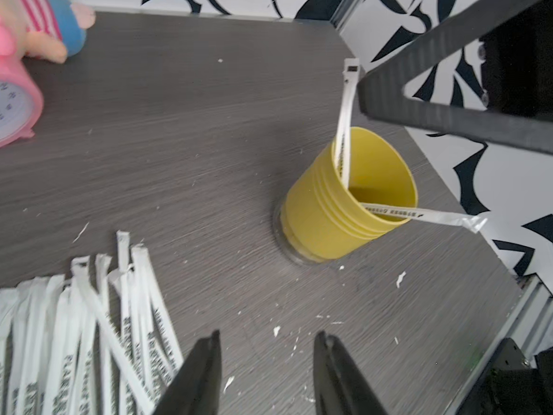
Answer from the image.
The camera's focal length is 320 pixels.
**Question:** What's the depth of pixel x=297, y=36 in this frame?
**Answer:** 70 centimeters

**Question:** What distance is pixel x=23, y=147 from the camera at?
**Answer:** 33 centimeters

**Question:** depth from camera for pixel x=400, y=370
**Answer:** 45 centimeters

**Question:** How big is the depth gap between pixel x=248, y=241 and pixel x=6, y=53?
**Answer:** 16 centimeters

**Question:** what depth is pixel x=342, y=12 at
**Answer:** 81 centimeters

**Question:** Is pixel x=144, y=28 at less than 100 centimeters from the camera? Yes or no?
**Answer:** Yes

